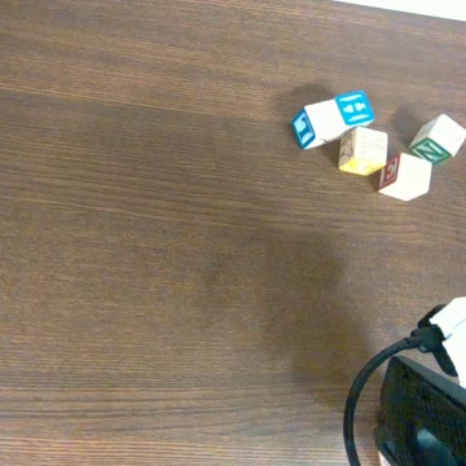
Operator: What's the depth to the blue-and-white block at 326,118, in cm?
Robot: It's about 37.2 cm away.
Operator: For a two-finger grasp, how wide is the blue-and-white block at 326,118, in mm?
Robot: That'd be about 34 mm.
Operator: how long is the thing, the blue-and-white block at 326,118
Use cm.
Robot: 7.0 cm.
